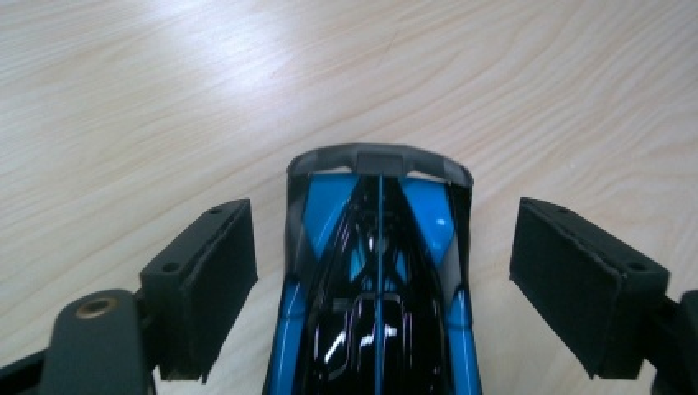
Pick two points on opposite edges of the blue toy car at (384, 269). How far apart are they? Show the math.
Real span ≈ 6.0 cm
Endpoints: (285, 269), (466, 269)
Span in the image = 466 − 285 = 181 px
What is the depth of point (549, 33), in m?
0.243
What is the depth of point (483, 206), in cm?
16.5
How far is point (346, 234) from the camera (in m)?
0.121
